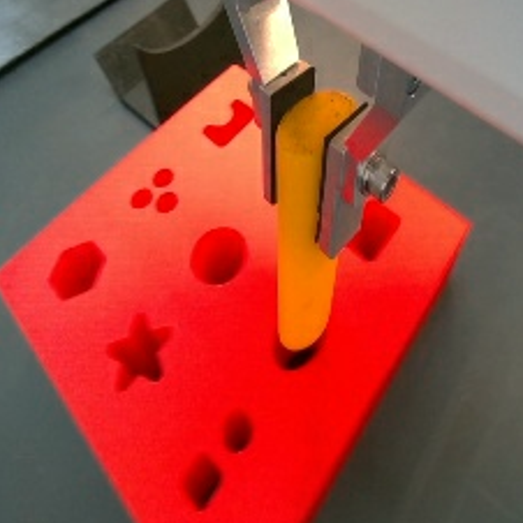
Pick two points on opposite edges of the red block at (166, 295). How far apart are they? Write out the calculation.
Actual span ≈ 23.6 cm
Edges: (52, 222), (365, 424)
Span in pixels = √((365 - 52)² + (424 - 222)²) = 373 px
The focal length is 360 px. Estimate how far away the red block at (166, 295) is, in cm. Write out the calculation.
Depth = focal length · actual span / span in pixels = 360 · 23.6 / 373 = 22.8 cm
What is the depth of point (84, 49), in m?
0.445
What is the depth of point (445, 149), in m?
0.340
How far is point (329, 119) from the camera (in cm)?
12.6
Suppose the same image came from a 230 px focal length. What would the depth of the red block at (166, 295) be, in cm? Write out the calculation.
Depth = focal length · actual span / span in pixels = 230 · 23.6 / 373 = 14.6 cm
